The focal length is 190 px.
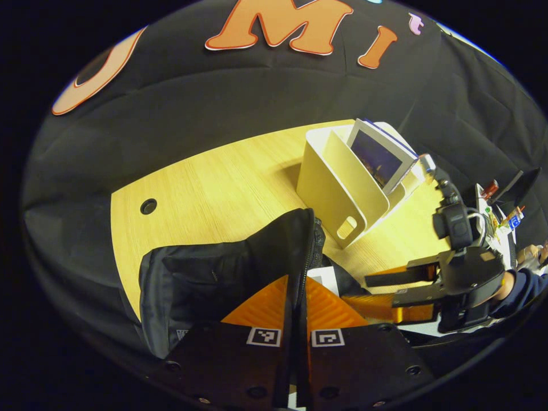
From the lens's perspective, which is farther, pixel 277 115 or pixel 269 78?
pixel 277 115

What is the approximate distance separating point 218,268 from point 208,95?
488mm

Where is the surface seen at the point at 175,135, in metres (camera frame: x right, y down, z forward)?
(-0.303, -0.237, 0.458)

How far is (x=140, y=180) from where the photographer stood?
1.690 feet

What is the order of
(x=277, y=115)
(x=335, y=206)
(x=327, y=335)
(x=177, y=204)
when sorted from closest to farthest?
(x=327, y=335), (x=335, y=206), (x=177, y=204), (x=277, y=115)

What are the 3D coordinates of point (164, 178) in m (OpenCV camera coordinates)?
(-0.368, -0.102, 0.524)

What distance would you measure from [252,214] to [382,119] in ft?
3.45

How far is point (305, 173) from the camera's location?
0.42 meters

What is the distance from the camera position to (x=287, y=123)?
65.2 centimetres

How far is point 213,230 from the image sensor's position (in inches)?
16.66

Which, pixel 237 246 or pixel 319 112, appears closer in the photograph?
pixel 237 246

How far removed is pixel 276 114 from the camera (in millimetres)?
583

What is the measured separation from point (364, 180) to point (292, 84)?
42.7cm

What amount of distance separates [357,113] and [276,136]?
1.512 ft

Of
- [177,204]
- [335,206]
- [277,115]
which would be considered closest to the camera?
[335,206]

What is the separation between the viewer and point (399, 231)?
44.3 centimetres

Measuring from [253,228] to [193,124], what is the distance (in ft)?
1.28

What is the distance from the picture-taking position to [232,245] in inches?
14.98

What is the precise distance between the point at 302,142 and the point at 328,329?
68.4 centimetres

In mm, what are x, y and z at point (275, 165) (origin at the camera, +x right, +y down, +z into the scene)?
(5, -146, 571)

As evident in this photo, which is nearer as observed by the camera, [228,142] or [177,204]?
[177,204]

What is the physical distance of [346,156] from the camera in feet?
1.26

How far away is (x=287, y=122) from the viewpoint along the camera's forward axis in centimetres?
64.8
